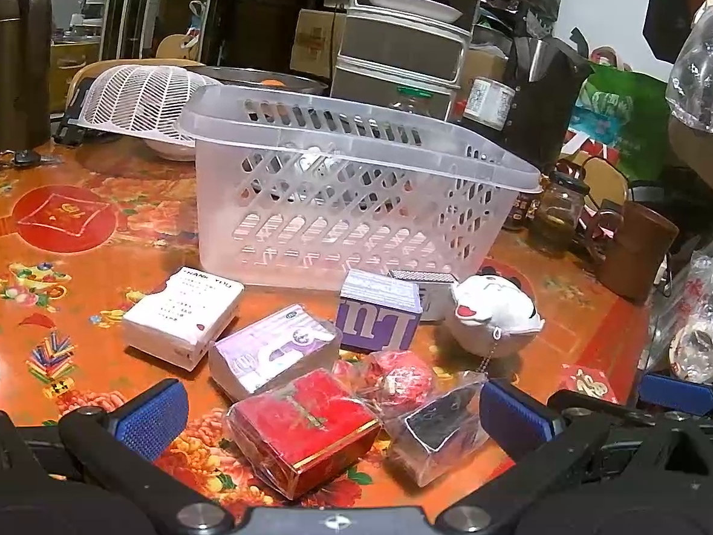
Measured from the camera, the red box at <306, 428> is twenty centimetres away.
The direct distance between the red round sweet at <397, 380> and the white box at <182, 316> works out to thirteen centimetres.
distance from the purple cube box at <381, 311> to the red box at <306, 428> is roughly eleven centimetres
The actual length of the pale purple packet at <273, 350> is close to seven centimetres.
Checking the dark wrapped packet at <445, 422> against the dark flask at <9, 68>, the one with less depth is the dark wrapped packet.
A straight line from the white panda plush at <493, 316> to the pale purple packet at <273, 350> would be fifteen centimetres long.
The pale purple packet at <273, 350> sits twenty-four centimetres from the camera.
